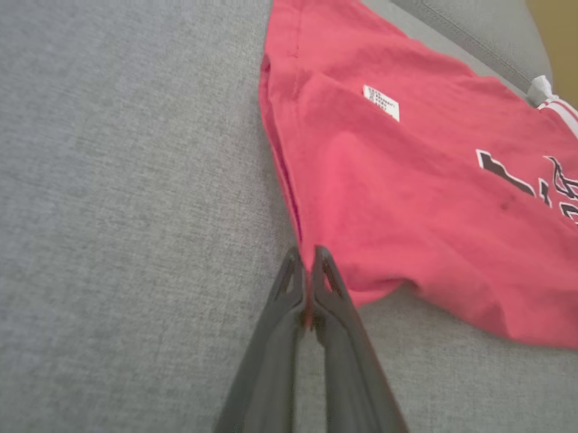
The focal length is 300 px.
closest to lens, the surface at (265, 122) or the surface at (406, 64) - The surface at (265, 122)
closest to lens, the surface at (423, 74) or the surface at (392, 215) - The surface at (392, 215)
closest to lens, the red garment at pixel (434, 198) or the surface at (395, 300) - The surface at (395, 300)
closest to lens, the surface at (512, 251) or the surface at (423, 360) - The surface at (423, 360)
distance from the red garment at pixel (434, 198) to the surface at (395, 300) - 2.5 in
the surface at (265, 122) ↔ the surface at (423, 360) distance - 4.9 in
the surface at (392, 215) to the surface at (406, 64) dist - 5.2 in
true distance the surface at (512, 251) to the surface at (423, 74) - 5.3 in
